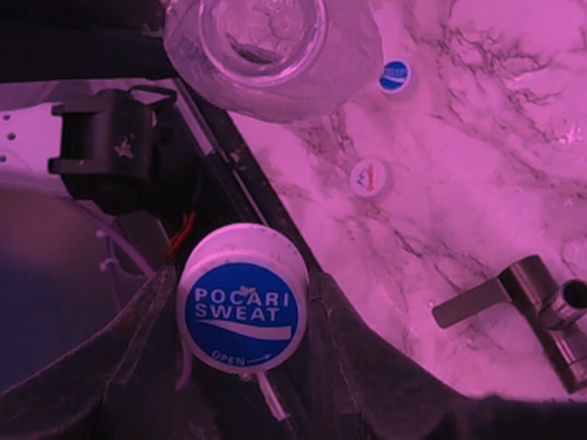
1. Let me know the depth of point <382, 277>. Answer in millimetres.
494 mm
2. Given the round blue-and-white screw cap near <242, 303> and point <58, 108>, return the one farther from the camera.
Point <58, 108>
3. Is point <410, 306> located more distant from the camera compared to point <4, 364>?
No
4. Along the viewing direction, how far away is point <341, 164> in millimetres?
534 mm
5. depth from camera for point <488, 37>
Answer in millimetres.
489 mm
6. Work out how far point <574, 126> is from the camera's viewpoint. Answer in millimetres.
443 mm
